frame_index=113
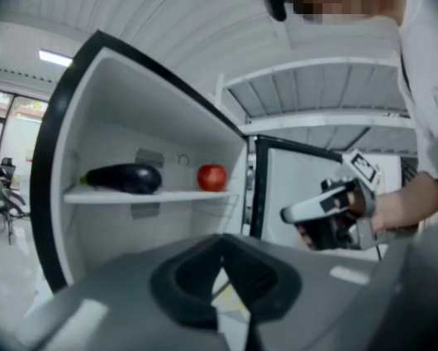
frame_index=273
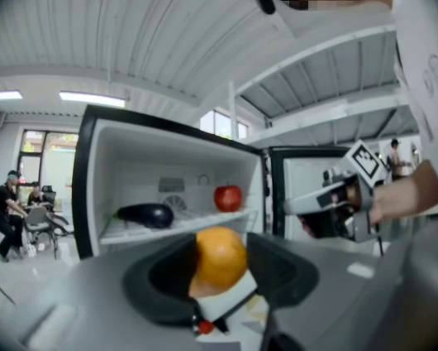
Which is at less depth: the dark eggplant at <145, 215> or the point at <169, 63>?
The dark eggplant at <145, 215>

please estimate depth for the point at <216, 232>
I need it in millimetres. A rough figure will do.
~107 millimeters

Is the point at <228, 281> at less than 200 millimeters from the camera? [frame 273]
Yes

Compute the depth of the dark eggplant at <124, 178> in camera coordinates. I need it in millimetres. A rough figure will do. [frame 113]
~139 millimeters

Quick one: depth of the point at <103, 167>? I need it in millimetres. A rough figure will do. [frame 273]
~153 millimeters

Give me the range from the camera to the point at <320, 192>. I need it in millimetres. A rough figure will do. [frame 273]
~155 millimeters

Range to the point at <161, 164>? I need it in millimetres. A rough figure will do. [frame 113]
~357 millimeters

